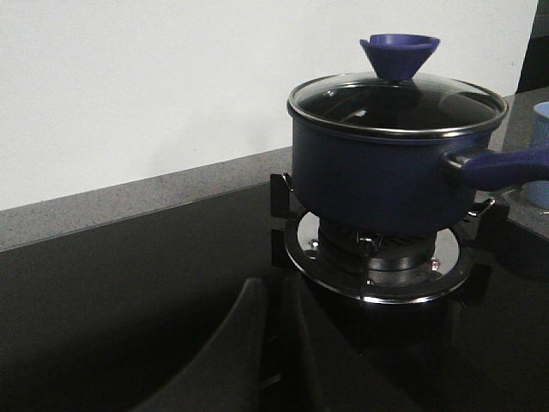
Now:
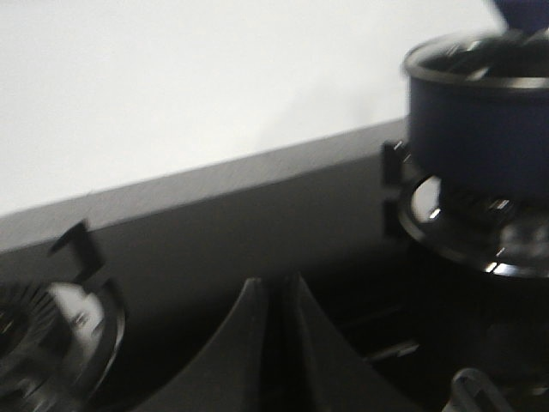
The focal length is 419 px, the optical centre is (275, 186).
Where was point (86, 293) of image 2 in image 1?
out of view
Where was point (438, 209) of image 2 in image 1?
[319, 240]
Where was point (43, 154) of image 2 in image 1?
out of view
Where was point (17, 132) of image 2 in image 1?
out of view
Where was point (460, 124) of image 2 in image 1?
[333, 166]
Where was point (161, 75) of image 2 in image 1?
[41, 93]
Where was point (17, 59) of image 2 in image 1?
out of view
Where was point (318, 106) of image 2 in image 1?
[214, 131]
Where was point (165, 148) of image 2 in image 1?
[45, 171]
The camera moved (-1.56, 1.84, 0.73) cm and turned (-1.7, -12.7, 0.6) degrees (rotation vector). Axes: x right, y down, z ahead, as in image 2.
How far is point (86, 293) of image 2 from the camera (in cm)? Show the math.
Same point in image 1: out of view, so can't triangulate
Estimated depth ≈ 35.1 cm
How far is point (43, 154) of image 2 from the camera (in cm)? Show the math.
Same point in image 1: out of view, so can't triangulate
Estimated depth ≈ 52.2 cm
